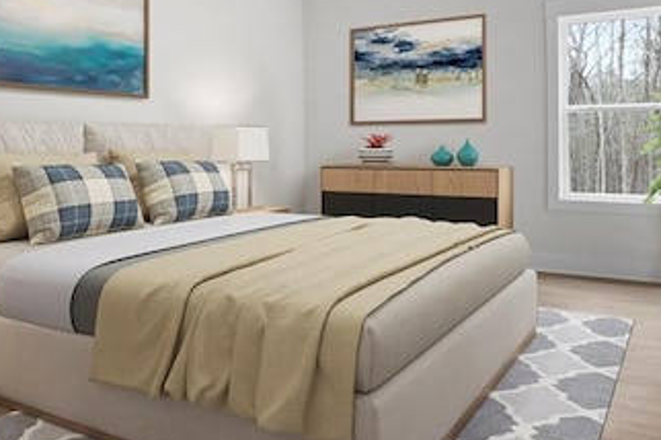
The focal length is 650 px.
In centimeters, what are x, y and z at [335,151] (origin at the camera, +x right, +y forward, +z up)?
(4, 635, 69)

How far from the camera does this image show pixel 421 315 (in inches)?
85.4

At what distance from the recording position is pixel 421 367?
7.09 feet

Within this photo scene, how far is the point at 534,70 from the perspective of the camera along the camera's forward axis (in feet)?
17.6

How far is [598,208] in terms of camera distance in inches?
206

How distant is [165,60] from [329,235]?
2266mm

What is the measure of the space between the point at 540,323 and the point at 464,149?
1930mm

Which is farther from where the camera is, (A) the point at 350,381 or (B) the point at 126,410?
(B) the point at 126,410

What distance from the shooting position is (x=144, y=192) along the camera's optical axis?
378cm

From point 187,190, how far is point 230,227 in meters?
0.50

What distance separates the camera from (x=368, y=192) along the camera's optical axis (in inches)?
225

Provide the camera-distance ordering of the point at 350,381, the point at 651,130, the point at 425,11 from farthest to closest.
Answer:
the point at 425,11, the point at 651,130, the point at 350,381

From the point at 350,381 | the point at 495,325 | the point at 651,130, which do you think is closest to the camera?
the point at 350,381

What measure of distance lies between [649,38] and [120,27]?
3997 mm

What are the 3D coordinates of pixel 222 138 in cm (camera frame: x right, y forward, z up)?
(-82, 484, 62)

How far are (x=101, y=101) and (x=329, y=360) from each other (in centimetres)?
300

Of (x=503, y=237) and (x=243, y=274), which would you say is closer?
(x=243, y=274)

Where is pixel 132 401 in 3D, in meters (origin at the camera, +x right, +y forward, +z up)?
(-0.69, 2.31, -0.62)

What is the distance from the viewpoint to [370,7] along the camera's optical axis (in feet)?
19.8

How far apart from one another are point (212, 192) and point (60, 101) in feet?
3.59

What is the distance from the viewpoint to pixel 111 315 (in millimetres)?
2265

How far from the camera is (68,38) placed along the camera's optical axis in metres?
3.89

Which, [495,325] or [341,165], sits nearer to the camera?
[495,325]
